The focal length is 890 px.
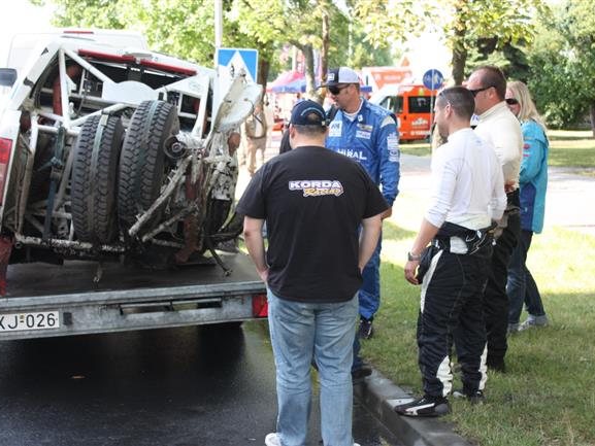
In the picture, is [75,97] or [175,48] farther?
[175,48]

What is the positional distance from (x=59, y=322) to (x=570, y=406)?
10.2ft

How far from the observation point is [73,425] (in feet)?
17.7

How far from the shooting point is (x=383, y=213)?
4.54 metres

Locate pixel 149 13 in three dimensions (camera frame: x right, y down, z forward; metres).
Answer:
(-4.65, -6.56, 27.95)

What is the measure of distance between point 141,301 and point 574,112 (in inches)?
1288

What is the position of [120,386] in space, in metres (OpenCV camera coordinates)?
(-1.23, 1.14, 6.19)

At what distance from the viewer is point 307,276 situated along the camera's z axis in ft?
14.0

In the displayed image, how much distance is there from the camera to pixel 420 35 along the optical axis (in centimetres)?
1405

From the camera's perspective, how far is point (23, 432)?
527 centimetres

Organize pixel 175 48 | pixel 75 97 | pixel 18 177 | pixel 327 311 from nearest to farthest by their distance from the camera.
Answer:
pixel 327 311
pixel 18 177
pixel 75 97
pixel 175 48

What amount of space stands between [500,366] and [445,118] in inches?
71.9

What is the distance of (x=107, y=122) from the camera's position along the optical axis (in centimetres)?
579

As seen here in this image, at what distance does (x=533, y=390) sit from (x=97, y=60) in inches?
164

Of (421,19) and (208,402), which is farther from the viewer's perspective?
(421,19)

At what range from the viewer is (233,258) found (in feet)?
23.9

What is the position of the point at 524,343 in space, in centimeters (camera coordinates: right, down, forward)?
(168, 89, 656)

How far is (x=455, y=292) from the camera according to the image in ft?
16.4

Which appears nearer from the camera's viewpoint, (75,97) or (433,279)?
(433,279)

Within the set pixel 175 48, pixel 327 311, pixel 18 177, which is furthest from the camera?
pixel 175 48

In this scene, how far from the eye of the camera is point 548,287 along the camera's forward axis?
868 cm

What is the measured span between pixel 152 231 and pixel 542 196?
2.98m

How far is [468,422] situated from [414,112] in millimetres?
41921
